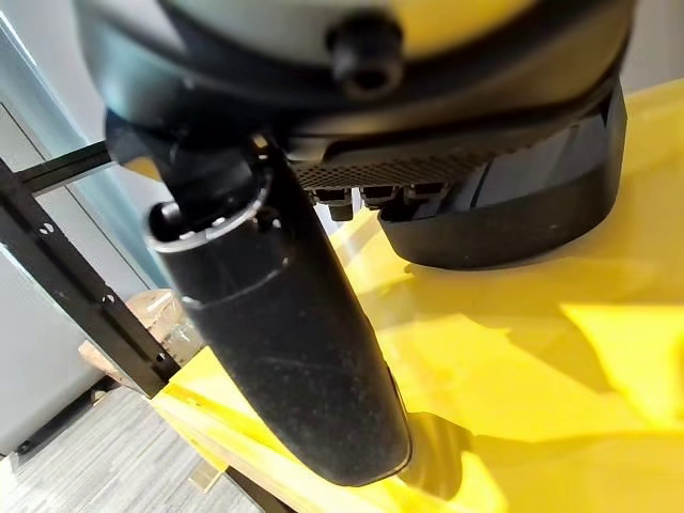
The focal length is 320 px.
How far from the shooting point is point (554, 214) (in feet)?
0.55

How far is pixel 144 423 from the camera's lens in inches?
48.02

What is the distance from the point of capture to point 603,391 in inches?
4.53

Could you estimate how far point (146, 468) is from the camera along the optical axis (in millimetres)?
1013

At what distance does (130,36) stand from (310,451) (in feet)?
0.28

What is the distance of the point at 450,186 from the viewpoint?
207 mm

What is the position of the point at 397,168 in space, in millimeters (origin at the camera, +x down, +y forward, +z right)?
(-21, 71, 12)

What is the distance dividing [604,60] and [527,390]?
0.383 ft

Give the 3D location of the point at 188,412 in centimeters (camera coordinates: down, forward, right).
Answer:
(9.6, 21.1, -10.0)

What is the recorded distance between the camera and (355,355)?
0.223 feet

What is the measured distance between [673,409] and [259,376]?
0.13 meters

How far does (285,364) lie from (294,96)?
0.156 feet

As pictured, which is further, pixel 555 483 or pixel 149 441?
pixel 149 441

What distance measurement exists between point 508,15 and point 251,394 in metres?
0.07

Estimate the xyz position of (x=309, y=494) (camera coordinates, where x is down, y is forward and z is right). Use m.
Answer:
(0.091, 0.128, -0.013)

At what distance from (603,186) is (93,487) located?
1.50 metres

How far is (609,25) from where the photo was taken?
44 millimetres

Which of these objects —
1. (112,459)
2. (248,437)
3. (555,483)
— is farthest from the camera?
(112,459)

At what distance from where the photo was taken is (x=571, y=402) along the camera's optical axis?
0.384 ft

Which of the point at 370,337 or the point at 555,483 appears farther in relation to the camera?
the point at 555,483

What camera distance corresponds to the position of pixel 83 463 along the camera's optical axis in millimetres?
1168

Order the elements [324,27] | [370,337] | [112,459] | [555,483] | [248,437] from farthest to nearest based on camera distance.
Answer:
[112,459] → [248,437] → [555,483] → [370,337] → [324,27]
